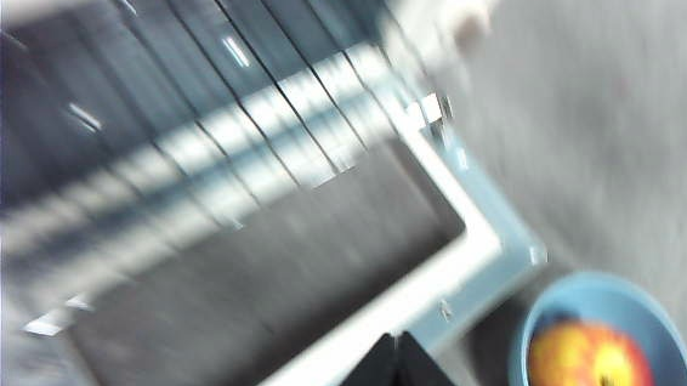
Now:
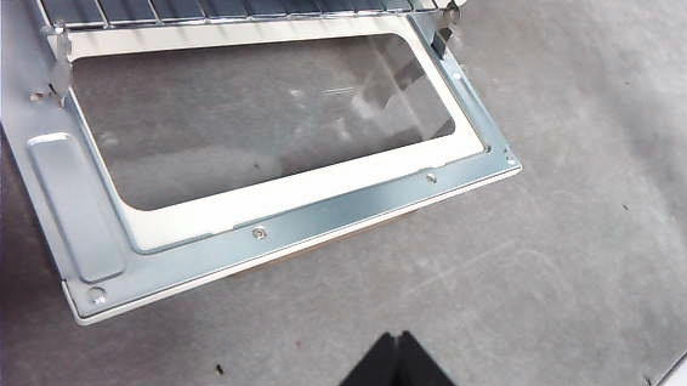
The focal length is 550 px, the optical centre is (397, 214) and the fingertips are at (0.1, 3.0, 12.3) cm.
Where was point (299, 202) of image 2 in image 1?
out of view
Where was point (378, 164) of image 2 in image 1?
[387, 304]
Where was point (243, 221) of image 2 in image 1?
out of view
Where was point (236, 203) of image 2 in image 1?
out of view
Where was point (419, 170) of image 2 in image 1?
[431, 300]
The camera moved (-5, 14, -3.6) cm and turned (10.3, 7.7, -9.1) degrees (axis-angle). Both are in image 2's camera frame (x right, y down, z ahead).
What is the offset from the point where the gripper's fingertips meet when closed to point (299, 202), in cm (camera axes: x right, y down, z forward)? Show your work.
In image 1: out of view, so can't triangulate
Estimated depth ≈ 30.0 cm
Right of the camera = (x − centre x) × depth / focal length = (299 − 397) × 30.0 / 550 = -5.3 cm
Down from the camera = (y − centre y) × depth / focal length = (202 − 214) × 30.0 / 550 = -0.7 cm
Offset = (right, down, depth) − fingertips = (-5.3, -0.7, 30.0) − (0.1, 3.0, 12.3) = (-5.4, -3.7, 17.7) cm
Is that point where the fingertips would close? no
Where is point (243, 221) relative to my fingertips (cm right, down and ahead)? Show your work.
In image 1: out of view, so can't triangulate
Estimated depth ≈ 27.9 cm
Right of the camera = (x − centre x) × depth / focal length = (243 − 397) × 27.9 / 550 = -7.8 cm
Down from the camera = (y − centre y) × depth / focal length = (221 − 214) × 27.9 / 550 = 0.4 cm
Offset = (right, down, depth) − fingertips = (-7.8, 0.4, 27.9) − (0.1, 3.0, 12.3) = (-7.9, -2.6, 15.6) cm
Is that point where the fingertips would close? no
